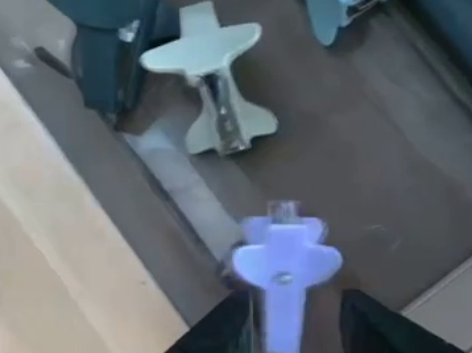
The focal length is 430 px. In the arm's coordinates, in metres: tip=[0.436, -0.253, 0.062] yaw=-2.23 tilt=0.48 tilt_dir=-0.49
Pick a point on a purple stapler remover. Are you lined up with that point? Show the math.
Purple stapler remover: pixel (282, 273)
Where the gripper would land: (302, 303)
Gap right in the image: about -0.006 m
Gap up in the image: about 0.008 m
Image right, in the arm's axes = (cos(yaw), sin(yaw)) = (cos(-2.23), sin(-2.23)) = (-0.612, -0.790)
Image up, in the arm's axes = (-sin(yaw), cos(yaw)) = (0.790, -0.612)
Move = gap right * image right + gap up * image up = -0.006 * (-0.612, -0.790) + 0.008 * (0.790, -0.612) = (0.010, 0.000) m
Target = tip + move = (0.436, -0.253) + (0.010, 0.000) = (0.446, -0.253) m
Length of the move = sqrt(0.010^2 + 0.000^2) = 0.010 m
Lined up (within 0.02 m)? 0.010 < 0.02, so yes
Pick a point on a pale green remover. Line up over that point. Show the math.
Pale green remover: pixel (207, 54)
Where the gripper would land: (302, 303)
Gap right in the image: about -0.028 m
Gap up in the image: about 0.076 m
Image right, in the arm's axes = (cos(yaw), sin(yaw)) = (cos(-2.23), sin(-2.23)) = (-0.612, -0.790)
Image up, in the arm's axes = (-sin(yaw), cos(yaw)) = (0.790, -0.612)
Move = gap right * image right + gap up * image up = -0.028 * (-0.612, -0.790) + 0.076 * (0.790, -0.612) = (0.077, -0.024) m
Target = tip + move = (0.436, -0.253) + (0.077, -0.024) = (0.513, -0.277) m
Length of the move = sqrt(0.077^2 + (-0.024)^2) = 0.081 m
Lined up to begin with (within 0.02 m)? 0.081 >= 0.02, so no
